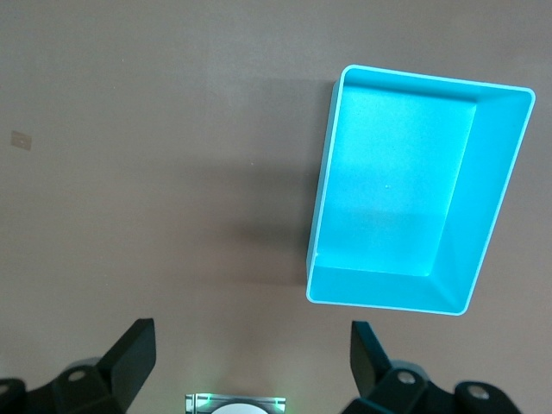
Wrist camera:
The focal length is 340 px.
> Work out how far the bin located at (379, 285) is from the camera's viewpoint.
Approximately 21.2 in.
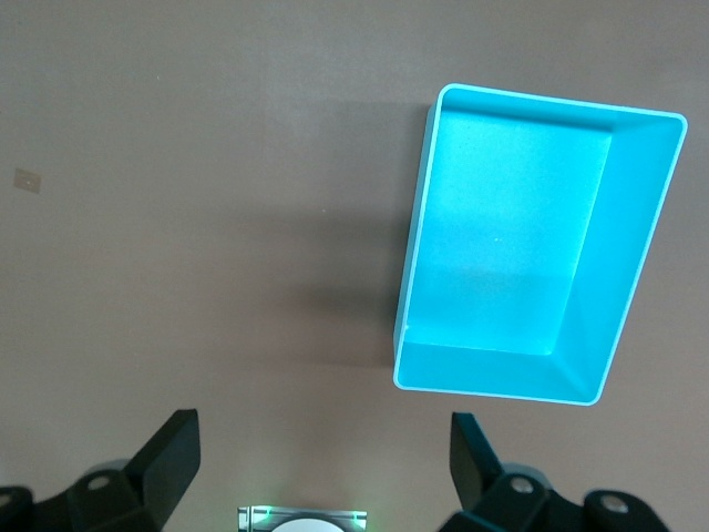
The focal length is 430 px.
> Work out how far the turquoise bin located at (636, 245) is from the camera's viewpoint.
Approximately 17.5 in.
